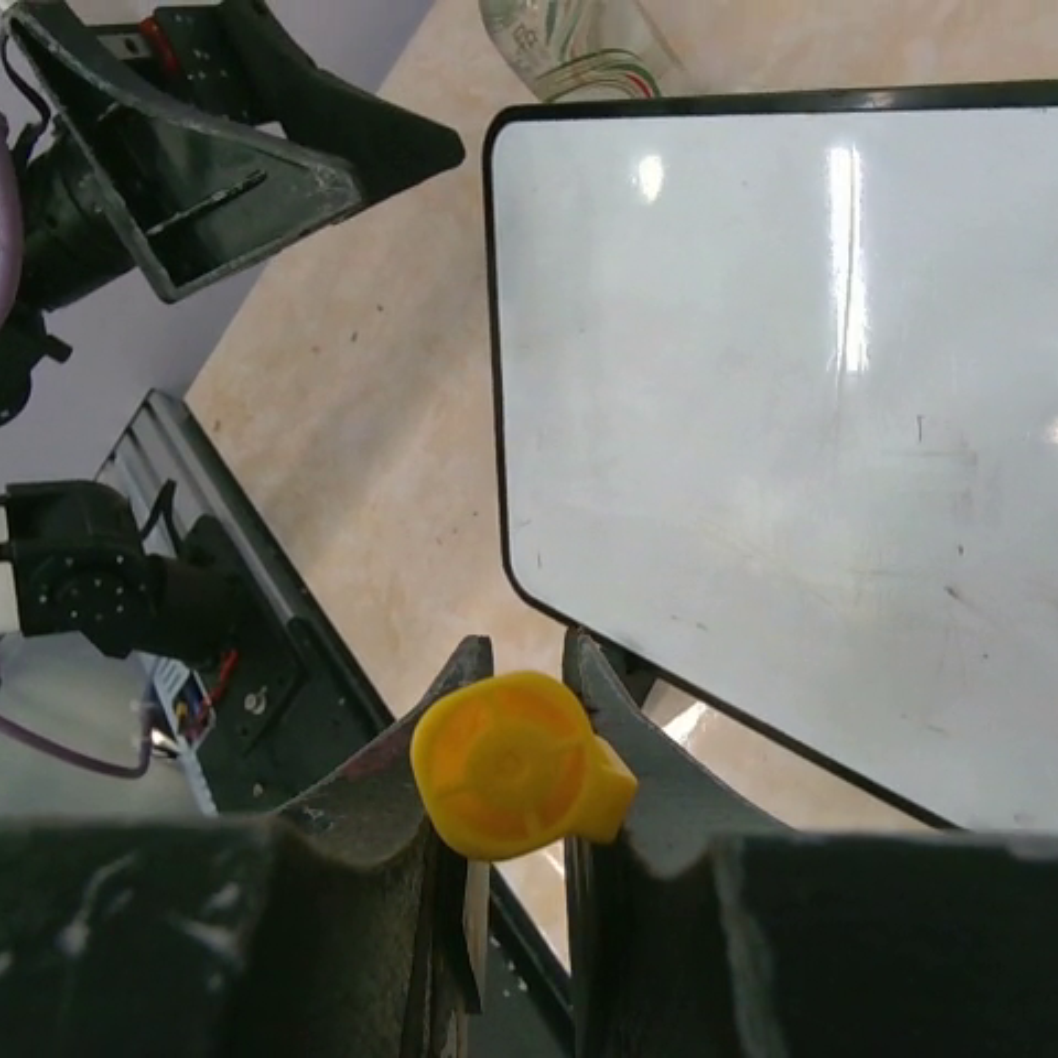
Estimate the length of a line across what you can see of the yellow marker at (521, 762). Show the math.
Physical span ≈ 1.6 cm
Endpoints: (507, 674), (536, 846)
Apparent span = √((536 - 507)² + (846 - 674)²) = 174 px
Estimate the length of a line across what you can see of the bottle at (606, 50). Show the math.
Physical span ≈ 8.7 cm
Endpoints: (499, 50), (671, 50)
Apparent span = 671 - 499 = 172 px
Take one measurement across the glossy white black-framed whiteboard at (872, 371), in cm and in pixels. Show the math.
Physical span ≈ 20.7 cm
Endpoints: (872, 93), (872, 783)
Apparent span = 783 - 93 = 690 px
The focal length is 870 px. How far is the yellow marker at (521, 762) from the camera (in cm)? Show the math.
Distance = focal length · physical span / apparent span = 870 · 1.6 / 174 = 8.0 cm
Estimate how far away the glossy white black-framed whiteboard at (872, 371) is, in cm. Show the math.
Distance = focal length · physical span / apparent span = 870 · 20.7 / 690 = 26.1 cm
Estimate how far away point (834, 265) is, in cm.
24.1
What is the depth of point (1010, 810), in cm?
25.0
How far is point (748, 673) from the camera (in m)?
0.31
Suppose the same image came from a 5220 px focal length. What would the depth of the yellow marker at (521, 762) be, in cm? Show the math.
Distance = focal length · physical span / apparent span = 5220 · 1.6 / 174 = 48.0 cm
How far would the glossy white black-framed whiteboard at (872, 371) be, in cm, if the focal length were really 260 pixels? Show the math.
Distance = focal length · physical span / apparent span = 260 · 20.7 / 690 = 7.8 cm
